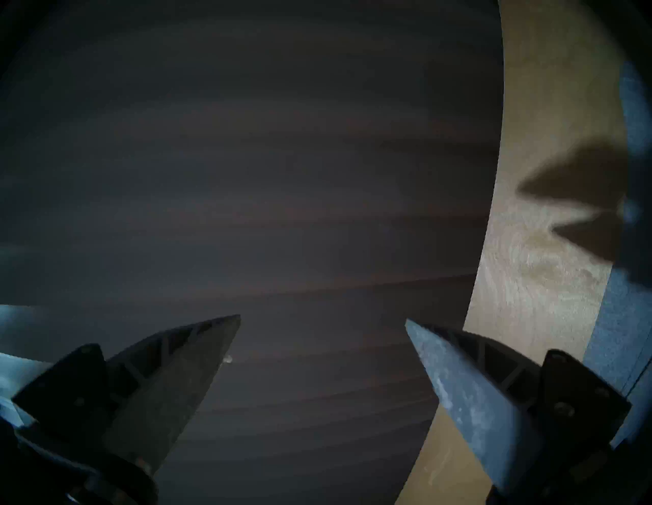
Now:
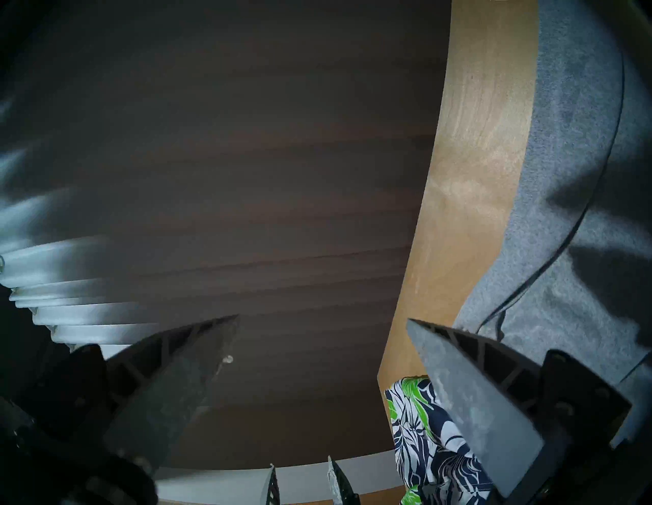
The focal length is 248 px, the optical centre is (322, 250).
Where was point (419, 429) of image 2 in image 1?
out of view
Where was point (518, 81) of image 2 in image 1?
hidden
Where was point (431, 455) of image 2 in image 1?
out of view
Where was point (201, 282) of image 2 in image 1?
hidden
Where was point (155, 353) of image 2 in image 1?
on the gripper
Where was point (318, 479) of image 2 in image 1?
out of view
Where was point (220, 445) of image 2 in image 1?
out of view
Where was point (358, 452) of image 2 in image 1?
out of view
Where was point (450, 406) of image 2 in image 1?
on the gripper
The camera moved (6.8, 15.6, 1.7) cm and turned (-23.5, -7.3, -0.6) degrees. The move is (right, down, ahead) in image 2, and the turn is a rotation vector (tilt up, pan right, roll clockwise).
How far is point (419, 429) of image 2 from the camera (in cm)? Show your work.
In image 1: out of view, so can't triangulate
Estimated depth ≈ 35.2 cm
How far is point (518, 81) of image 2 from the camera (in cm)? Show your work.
In image 1: hidden, so can't triangulate
Estimated depth ≈ 14.3 cm
